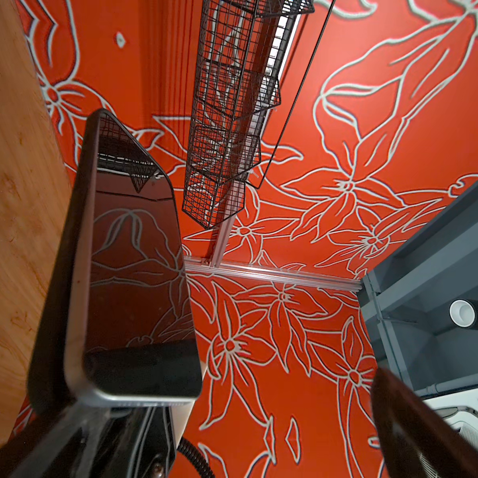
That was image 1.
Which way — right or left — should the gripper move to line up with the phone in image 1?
left
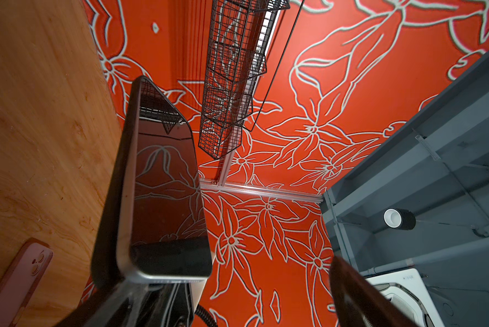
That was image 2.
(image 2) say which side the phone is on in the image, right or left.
left
